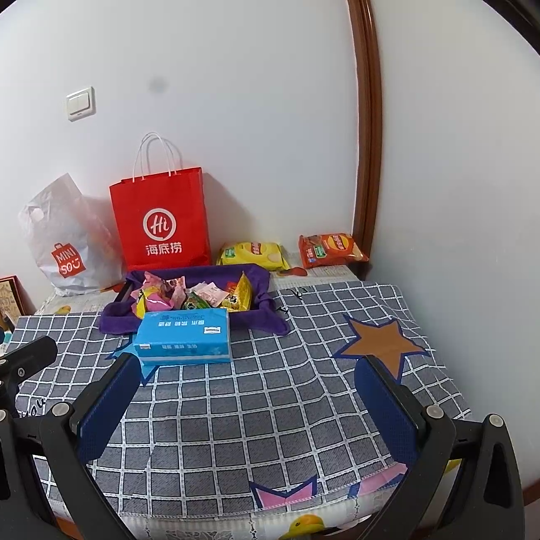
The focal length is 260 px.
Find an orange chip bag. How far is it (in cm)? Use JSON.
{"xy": [320, 250], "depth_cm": 70.2}
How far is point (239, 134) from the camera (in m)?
0.59
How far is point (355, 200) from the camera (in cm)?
72.3
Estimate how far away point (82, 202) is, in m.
0.53
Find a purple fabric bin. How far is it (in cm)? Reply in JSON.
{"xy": [117, 319], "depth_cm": 45.5}
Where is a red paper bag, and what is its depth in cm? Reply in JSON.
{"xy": [158, 210], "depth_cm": 57.0}
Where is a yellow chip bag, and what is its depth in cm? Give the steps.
Position in the image: (267, 256)
Endpoints: (220, 254), (283, 257)
Span in pixels = √((283 − 220)² + (257 − 254)²) = 63 px
Real span ≈ 16.8 cm
Depth = focal length × real span ÷ span in pixels = 260 × 16.8 ÷ 63 = 69.3 cm
